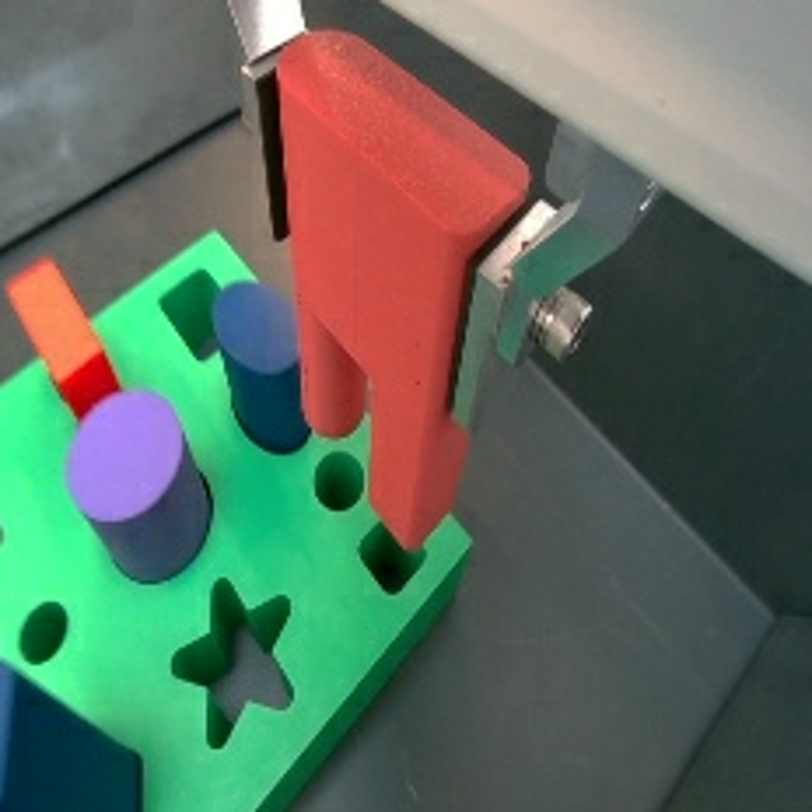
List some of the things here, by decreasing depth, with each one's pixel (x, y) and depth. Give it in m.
1. blue cylinder: [253, 327]; 0.264 m
2. purple cylinder: [131, 467]; 0.231 m

